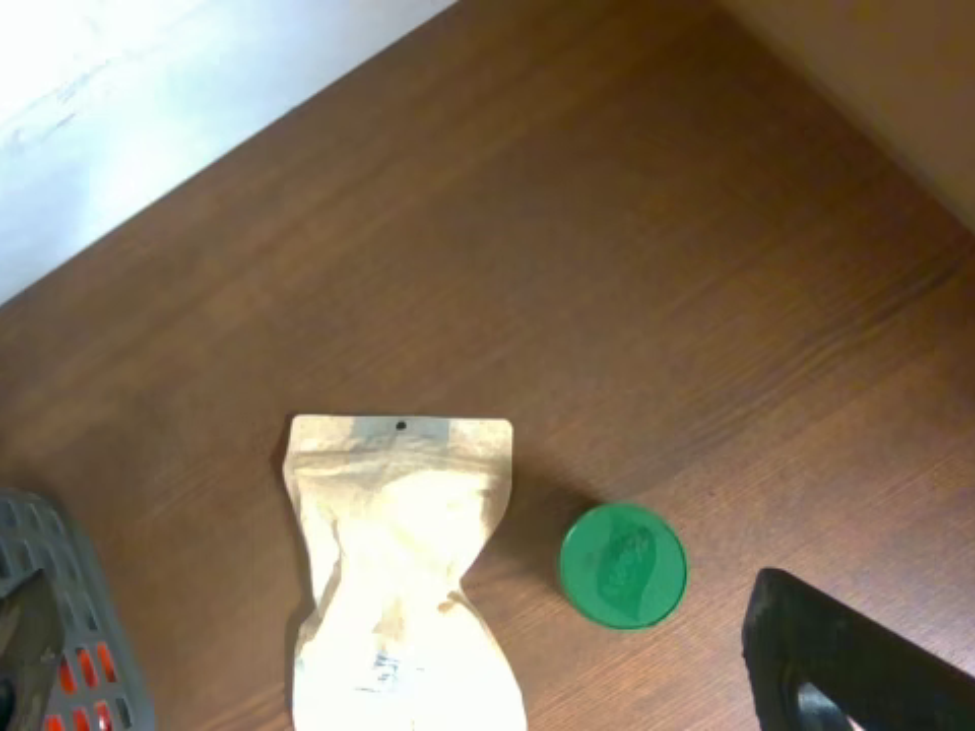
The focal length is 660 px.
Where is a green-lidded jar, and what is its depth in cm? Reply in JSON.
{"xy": [624, 567], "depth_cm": 34.7}
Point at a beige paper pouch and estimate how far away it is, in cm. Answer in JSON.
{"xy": [399, 478], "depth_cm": 43.1}
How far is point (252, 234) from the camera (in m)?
0.545
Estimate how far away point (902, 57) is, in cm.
42.3
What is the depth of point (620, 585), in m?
0.345
